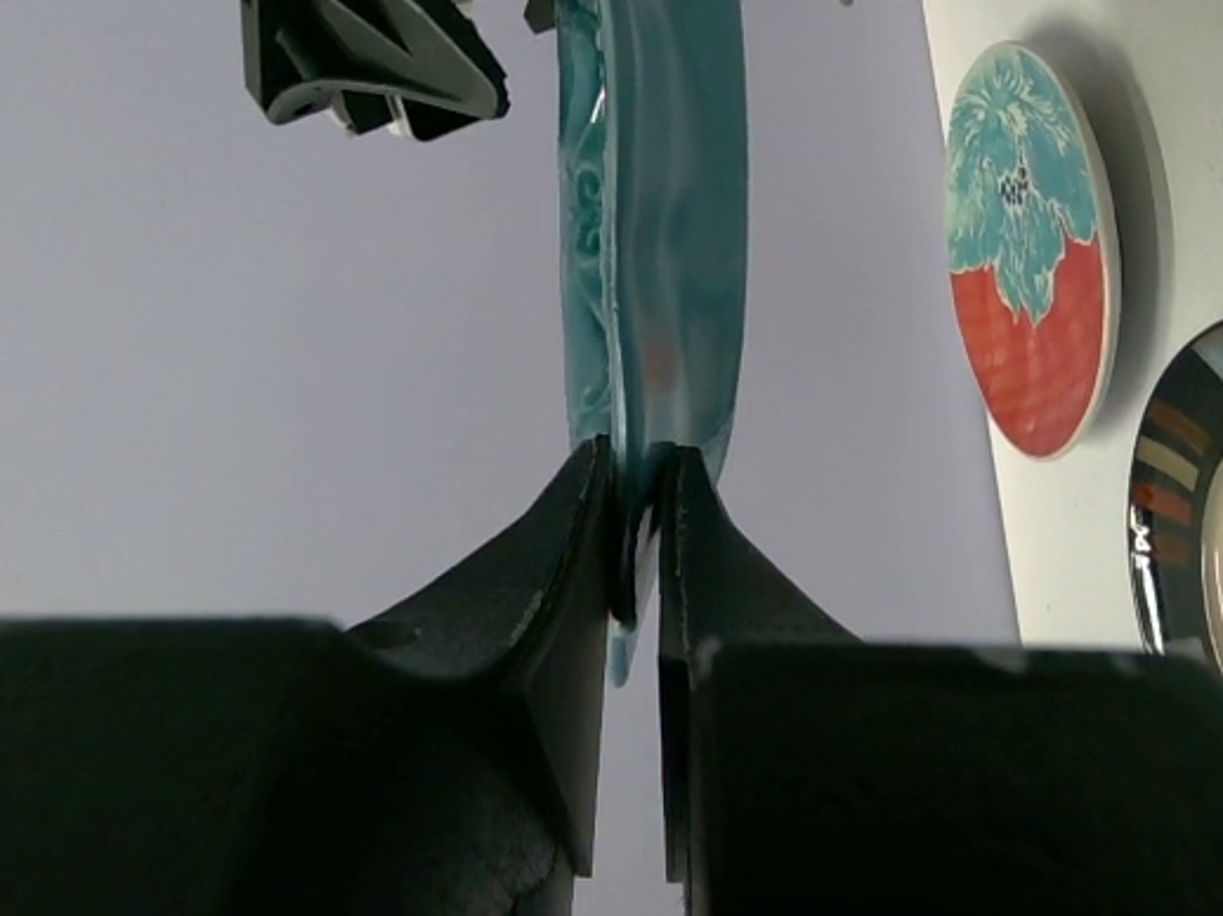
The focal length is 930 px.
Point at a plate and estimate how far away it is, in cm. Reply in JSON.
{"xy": [1035, 249], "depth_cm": 49.4}
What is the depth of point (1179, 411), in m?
0.34
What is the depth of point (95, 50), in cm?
62.2
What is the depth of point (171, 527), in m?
0.62
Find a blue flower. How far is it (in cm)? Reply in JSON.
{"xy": [1018, 171], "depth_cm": 50.0}
